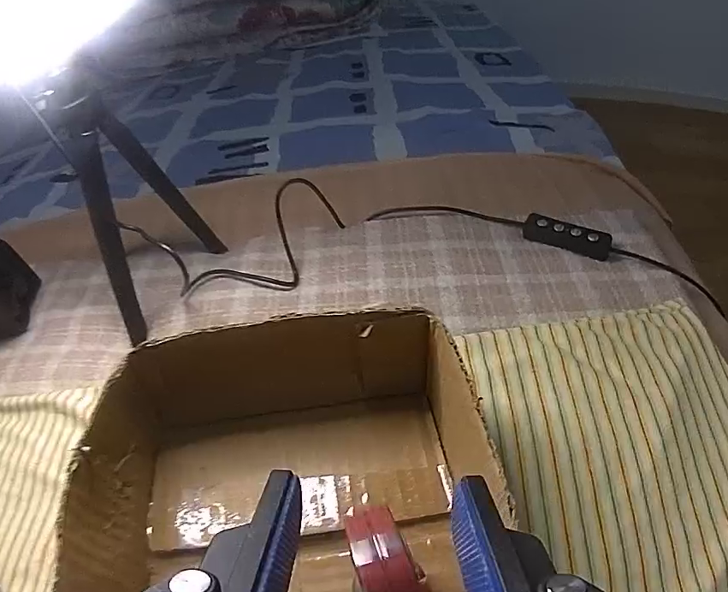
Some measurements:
1. what depth is the surface at [381, 541] at
A rough figure will do. Tell me briefly.
Approximately 170mm.
2. what depth is the surface at [161, 373] at
A rough figure will do. Tell me briefly.
Approximately 259mm.
3. what depth is the surface at [45, 406] at
A rough figure will do. Tell me briefly.
Approximately 304mm.
4. what depth is the surface at [133, 117] at
A rough figure will do. Tell me briefly.
Approximately 787mm.
5. what depth is the surface at [68, 536] at
A rough figure will do. Tell me briefly.
Approximately 178mm.
6. what depth is the surface at [289, 516] at
A rough figure will do. Tell me briefly.
Approximately 99mm.
7. Please report the distance between the lens and the surface at [217, 91]. A rough figure will do. Tell me briefly.
Roughly 821mm.
8. Compute the norm of the vector from the surface at [45, 406] to the surface at [381, 541]. A rough figure will do. Tell me briefly.
About 260mm.
